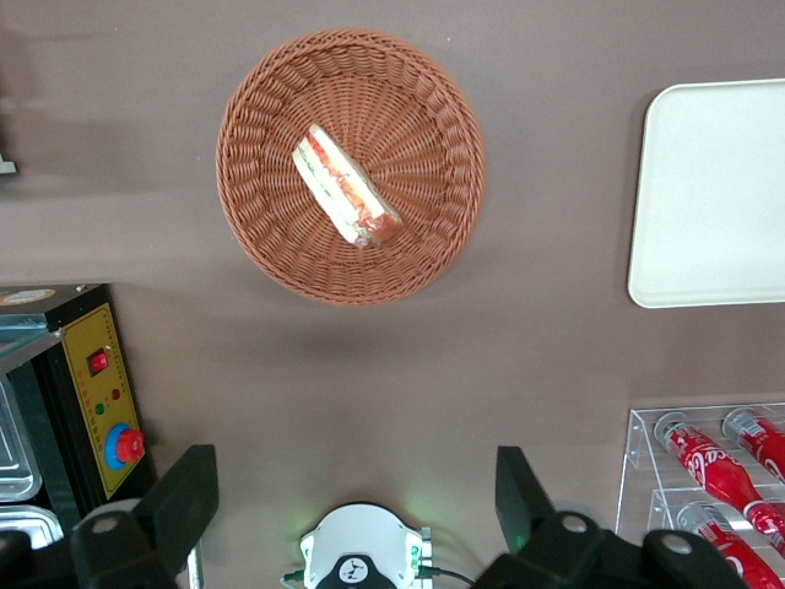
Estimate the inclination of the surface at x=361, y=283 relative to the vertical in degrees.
37
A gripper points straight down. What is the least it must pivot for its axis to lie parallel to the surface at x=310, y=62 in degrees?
29
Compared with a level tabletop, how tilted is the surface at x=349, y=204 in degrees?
40
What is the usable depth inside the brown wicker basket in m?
0.045
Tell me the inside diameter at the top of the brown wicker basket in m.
0.275
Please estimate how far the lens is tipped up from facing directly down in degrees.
18
